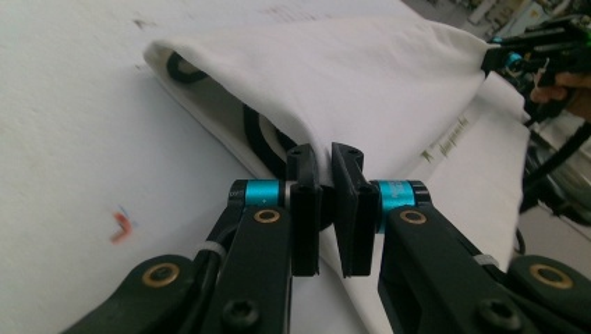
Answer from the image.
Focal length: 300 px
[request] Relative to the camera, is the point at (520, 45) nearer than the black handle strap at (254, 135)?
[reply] No
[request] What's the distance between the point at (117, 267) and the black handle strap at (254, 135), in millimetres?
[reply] Around 85mm
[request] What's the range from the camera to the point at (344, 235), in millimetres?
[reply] Around 89mm
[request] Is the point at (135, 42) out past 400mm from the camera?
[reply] No
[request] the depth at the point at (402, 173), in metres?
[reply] Around 0.198m
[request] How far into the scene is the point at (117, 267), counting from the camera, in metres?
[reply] Around 0.101m
